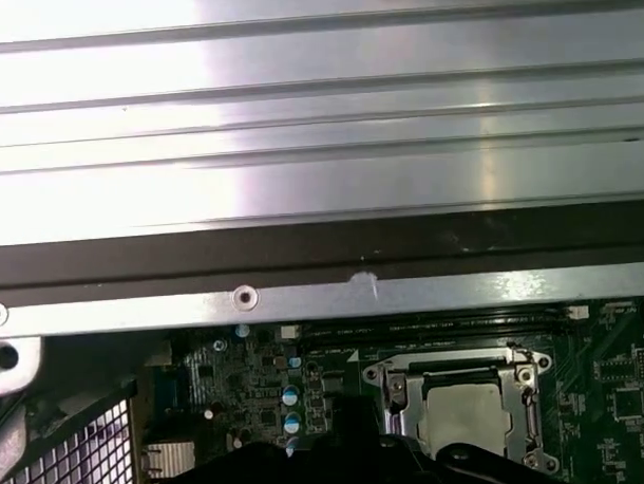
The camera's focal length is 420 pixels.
In this image, which is closer: point <58, 340> or point <216, 340>?
[A] point <216, 340>
[B] point <58, 340>
B

What's the distance from my viewpoint to point <266, 113>?
[A] 14.5 centimetres
[B] 8.2 centimetres
[C] 25.6 centimetres
C

Find the distance between point <266, 113> and point <216, 340>.
[A] 13.7 centimetres
[B] 27.9 centimetres
A

Say the depth of point <575, 118>.
[A] 6.4 centimetres
[B] 25.3 centimetres
[C] 12.8 centimetres
[D] 3.2 centimetres
B

I need the actual distance from point <58, 340> to point <383, 173>, not the on-screen one.
[A] 8.8 centimetres
[B] 13.4 centimetres
[C] 20.3 centimetres
C

What's the depth to point <329, 164>?
[A] 13.1 centimetres
[B] 6.7 centimetres
[C] 25.7 centimetres
[D] 50.6 centimetres
C

What is the depth value of point <383, 173>?
[A] 109.3 centimetres
[B] 53.0 centimetres
[C] 225.3 centimetres
[D] 25.7 centimetres
D

